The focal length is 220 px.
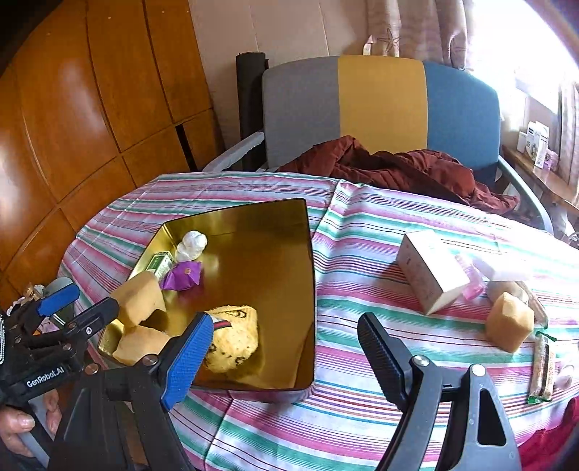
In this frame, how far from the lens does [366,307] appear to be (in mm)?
249

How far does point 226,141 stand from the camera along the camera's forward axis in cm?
147.4

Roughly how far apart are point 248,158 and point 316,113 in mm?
418

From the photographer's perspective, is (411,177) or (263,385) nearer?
(263,385)

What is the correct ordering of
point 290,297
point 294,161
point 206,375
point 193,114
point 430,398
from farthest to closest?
1. point 193,114
2. point 294,161
3. point 290,297
4. point 206,375
5. point 430,398

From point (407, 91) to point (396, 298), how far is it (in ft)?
2.86

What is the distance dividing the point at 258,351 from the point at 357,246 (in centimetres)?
20.5

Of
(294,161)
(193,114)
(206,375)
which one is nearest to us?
(206,375)

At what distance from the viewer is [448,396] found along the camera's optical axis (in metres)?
0.05

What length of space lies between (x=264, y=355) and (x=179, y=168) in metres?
1.23

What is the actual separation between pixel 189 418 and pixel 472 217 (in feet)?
1.90

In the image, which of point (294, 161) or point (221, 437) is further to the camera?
point (294, 161)

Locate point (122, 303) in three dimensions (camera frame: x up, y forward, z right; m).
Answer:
(-0.080, 0.211, -0.209)

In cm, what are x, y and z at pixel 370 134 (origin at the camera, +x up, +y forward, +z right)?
(43.5, 83.7, 34.6)

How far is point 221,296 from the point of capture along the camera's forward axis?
295mm

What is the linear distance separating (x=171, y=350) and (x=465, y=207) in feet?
1.79

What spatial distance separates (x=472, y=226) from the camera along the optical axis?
0.33 m

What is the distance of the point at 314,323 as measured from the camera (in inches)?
7.47

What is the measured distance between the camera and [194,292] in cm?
30.7

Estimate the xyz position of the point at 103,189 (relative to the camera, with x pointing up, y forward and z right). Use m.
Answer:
(0.227, 0.724, -0.827)

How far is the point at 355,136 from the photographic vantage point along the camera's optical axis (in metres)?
0.87

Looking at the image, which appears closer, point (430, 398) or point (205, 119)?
point (430, 398)

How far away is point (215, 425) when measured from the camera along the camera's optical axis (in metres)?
0.16
